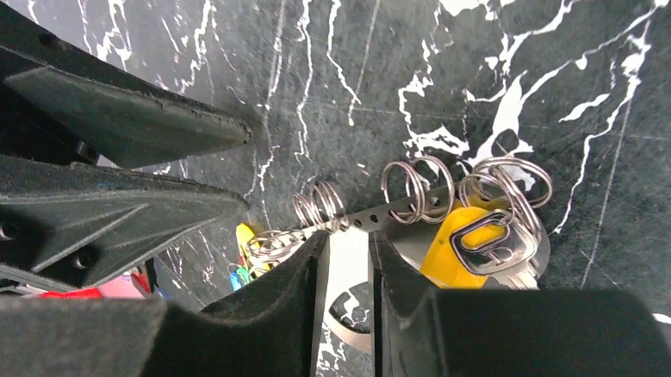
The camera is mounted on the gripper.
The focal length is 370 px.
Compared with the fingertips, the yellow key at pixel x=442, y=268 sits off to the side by 3.4 cm right.
